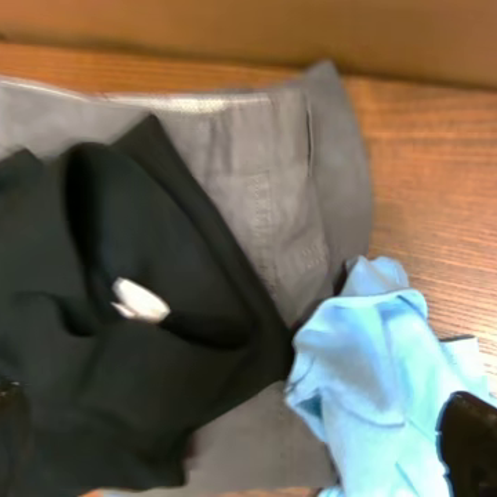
Prompt: How far forward, along the gripper's axis, is the black garment @ (7,267) from the tips of the jaws? Report lengths in millimetres. A rough figure will do. Tell me briefly.
Response: About 135 millimeters along the axis.

Prompt: Side offset from my fingertips to the black garment @ (7,267)? Report lengths in millimetres. A rough figure will do. Tell me briefly.
Response: Something like 120 millimeters to the left.

Prompt: In which lateral direction, left or right, does the blue fabric @ (376,378) sit relative to the gripper? Tell me briefly.
Response: Right, as far as I can tell.

Prompt: Report the distance the blue fabric @ (376,378) lies ahead of the fingertips along the gripper's heading. Report lengths in millimetres. A rough figure will do. Tell me briefly.
Response: About 100 millimeters.

